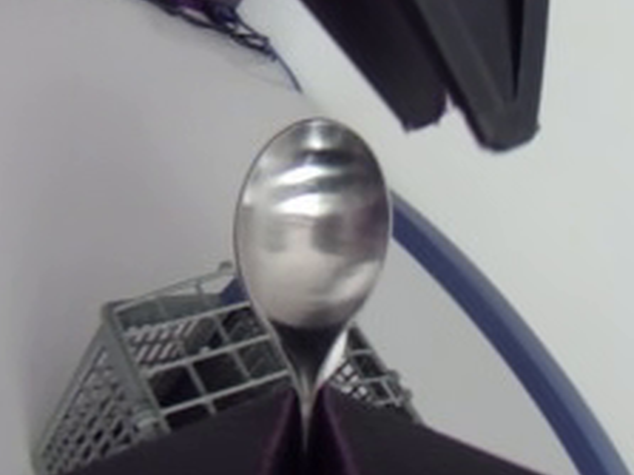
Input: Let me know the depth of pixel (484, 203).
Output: 0.789 m.
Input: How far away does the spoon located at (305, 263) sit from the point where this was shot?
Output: 0.111 m.
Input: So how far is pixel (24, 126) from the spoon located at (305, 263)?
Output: 0.469 m.
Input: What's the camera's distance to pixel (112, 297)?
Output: 0.424 m.
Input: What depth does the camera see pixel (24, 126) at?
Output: 0.499 m.
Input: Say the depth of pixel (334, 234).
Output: 0.111 m.
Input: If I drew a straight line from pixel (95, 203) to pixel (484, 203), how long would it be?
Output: 0.489 m.
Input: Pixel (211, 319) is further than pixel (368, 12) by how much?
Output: 0.142 m.
